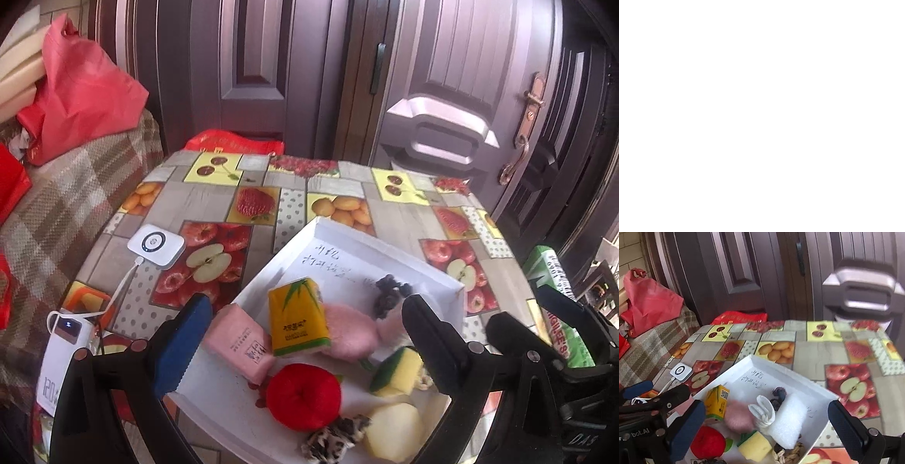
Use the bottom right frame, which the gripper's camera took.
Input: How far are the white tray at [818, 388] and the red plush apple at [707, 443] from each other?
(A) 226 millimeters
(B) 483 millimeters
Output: (A) 226 millimeters
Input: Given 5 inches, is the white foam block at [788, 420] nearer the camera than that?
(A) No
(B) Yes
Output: (A) No
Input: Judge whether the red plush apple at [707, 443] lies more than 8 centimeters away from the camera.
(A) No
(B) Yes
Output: (B) Yes
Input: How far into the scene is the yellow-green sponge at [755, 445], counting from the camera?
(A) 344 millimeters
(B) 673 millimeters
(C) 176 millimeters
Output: (C) 176 millimeters
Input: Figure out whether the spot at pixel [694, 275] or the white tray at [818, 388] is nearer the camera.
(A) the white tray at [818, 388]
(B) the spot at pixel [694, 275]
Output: (A) the white tray at [818, 388]
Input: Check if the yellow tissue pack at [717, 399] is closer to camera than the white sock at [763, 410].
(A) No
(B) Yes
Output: (A) No
